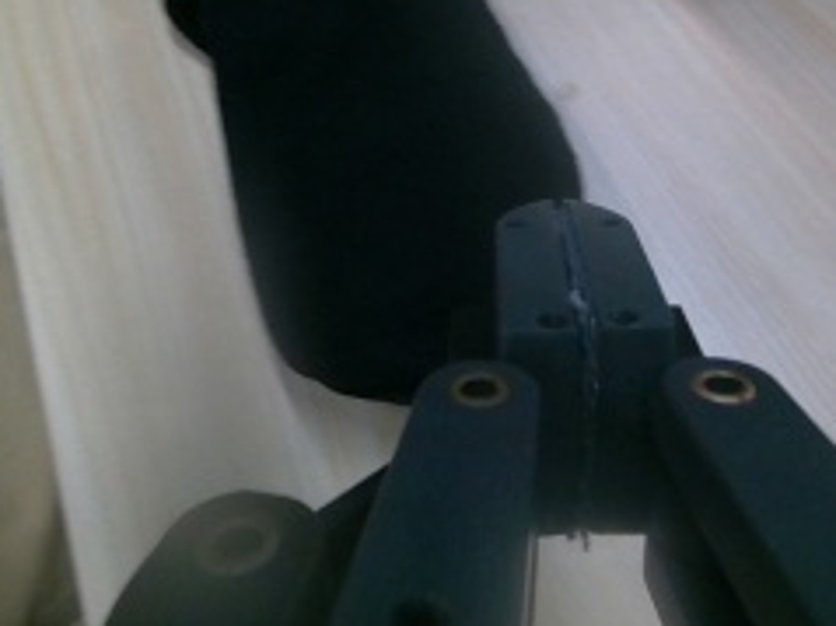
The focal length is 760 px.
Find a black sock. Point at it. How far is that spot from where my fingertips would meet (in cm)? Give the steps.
Where the fingertips would meet: pixel (551, 278), depth ≈ 11.2 cm
Black sock: pixel (393, 124), depth ≈ 19.6 cm
Forward = object depth − fingertip depth = 19.6 − 11.2 = 8.4 cm
Right of the fingertips ≈ -3.4 cm
Down from the fingertips ≈ -3.4 cm
Straight-line distance = √(forward² + right² + down²) = √(8.4² + (-3.4)² + (-3.4)²) = 9.7 cm
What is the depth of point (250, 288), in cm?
18.7
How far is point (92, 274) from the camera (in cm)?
19.3
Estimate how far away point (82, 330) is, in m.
0.19
